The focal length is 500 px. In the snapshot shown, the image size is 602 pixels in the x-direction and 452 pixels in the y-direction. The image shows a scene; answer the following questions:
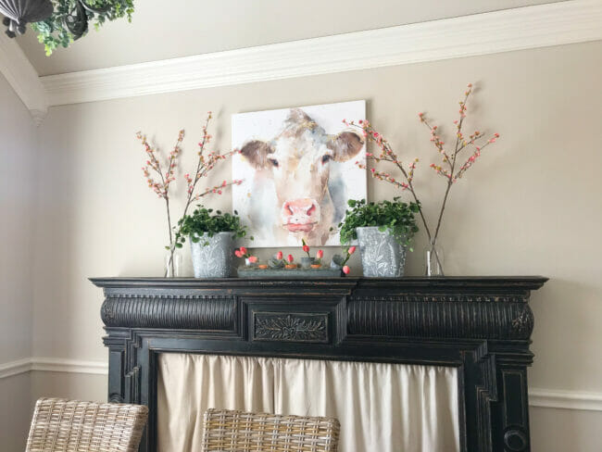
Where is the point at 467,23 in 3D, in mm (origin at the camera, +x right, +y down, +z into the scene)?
(869, -1058, 2598)

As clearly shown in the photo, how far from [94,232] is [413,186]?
2.05m

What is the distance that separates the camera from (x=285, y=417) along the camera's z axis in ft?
5.79

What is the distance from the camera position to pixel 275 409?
2.68m

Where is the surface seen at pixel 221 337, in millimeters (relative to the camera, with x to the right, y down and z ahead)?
(-426, 600, 2674)

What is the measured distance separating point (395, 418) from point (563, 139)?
64.4 inches

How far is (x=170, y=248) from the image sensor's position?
3.00 metres

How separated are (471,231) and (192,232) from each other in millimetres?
1500

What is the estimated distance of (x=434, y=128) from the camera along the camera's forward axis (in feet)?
8.73

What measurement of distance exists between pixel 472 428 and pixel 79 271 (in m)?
2.53

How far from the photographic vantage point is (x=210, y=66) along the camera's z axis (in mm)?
3049

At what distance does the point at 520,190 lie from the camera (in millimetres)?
2527

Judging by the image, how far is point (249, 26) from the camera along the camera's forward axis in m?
2.84

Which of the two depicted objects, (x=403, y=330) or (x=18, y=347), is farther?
(x=18, y=347)

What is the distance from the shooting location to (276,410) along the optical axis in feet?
8.79

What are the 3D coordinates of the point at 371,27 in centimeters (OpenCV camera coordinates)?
(39, -109, 273)

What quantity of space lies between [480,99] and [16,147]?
2875 mm

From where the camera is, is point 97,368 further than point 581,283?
Yes

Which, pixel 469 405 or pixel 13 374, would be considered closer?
pixel 469 405

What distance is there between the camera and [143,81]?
3197mm

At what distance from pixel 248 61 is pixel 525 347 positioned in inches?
85.0
